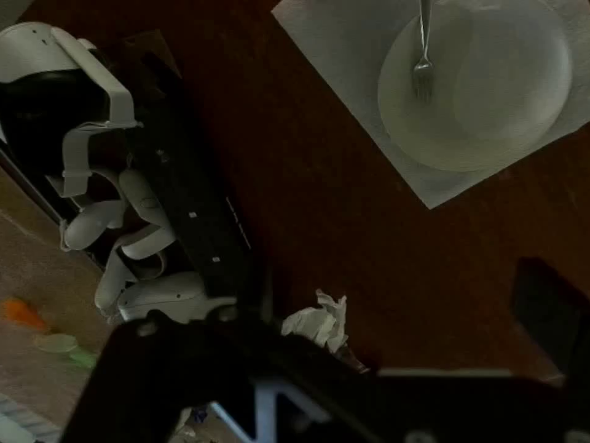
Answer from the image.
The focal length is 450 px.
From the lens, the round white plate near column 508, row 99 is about 548 mm away.
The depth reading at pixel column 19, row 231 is 799 mm.
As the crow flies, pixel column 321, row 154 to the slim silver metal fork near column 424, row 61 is 185 mm.
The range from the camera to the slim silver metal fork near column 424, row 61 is 532 mm.
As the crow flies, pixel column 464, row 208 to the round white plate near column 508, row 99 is 172 mm.
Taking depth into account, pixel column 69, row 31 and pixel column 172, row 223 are 282 mm apart.
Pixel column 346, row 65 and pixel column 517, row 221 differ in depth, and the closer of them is pixel column 346, row 65.
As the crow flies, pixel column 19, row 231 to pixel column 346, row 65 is 631 mm.
